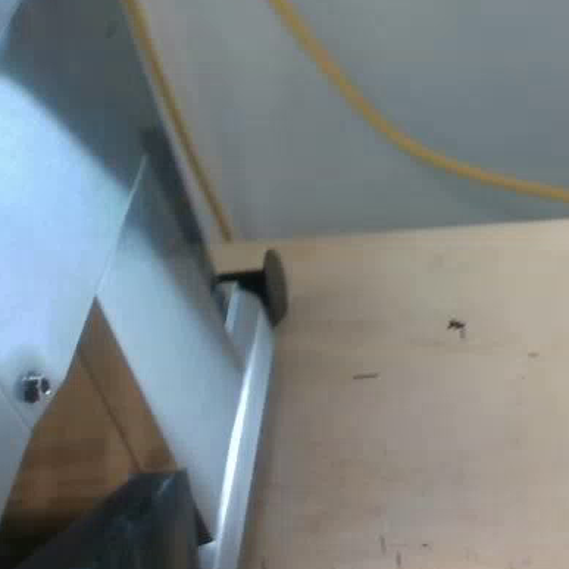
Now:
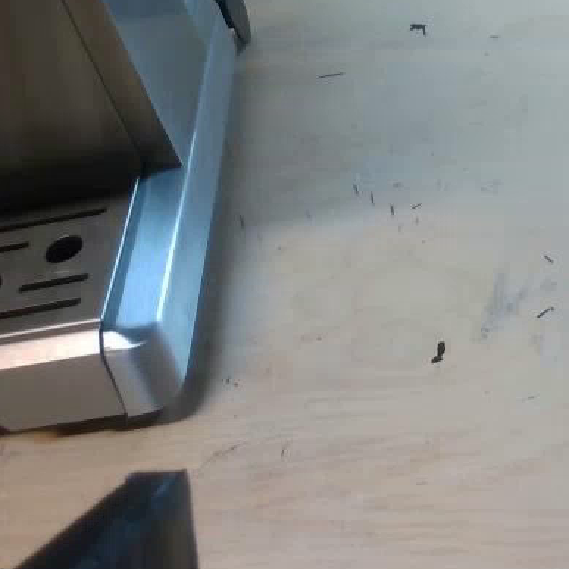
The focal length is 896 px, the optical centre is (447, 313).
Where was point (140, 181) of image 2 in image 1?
hidden
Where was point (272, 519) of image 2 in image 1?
out of view
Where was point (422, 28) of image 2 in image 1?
[460, 328]
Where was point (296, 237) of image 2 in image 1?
out of view
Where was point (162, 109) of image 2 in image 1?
[200, 493]
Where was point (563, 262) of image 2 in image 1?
out of view
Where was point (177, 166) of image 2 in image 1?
[208, 541]
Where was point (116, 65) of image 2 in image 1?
[162, 470]
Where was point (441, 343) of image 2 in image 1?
out of view
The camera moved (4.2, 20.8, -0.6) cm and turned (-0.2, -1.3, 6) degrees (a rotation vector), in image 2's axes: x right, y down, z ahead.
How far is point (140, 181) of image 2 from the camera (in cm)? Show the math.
Match in image 1: hidden, so can't triangulate
Depth ≈ 47.2 cm
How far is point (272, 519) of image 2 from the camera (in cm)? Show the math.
Match in image 1: out of view, so can't triangulate
Depth ≈ 38.9 cm
